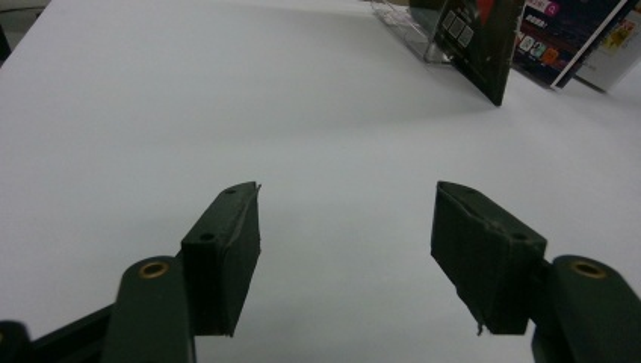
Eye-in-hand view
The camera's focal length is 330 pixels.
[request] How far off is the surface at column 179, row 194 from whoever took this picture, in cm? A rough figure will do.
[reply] I'd say 16 cm.
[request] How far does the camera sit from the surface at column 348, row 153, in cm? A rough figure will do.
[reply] It's about 21 cm away.
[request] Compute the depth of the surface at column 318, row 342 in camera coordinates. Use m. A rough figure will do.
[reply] It's 0.12 m away.
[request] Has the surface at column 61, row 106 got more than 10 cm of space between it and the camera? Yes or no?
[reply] Yes.
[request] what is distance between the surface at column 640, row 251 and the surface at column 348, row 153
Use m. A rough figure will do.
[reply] About 0.18 m apart.
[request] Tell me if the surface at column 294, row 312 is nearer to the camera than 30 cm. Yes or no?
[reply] Yes.
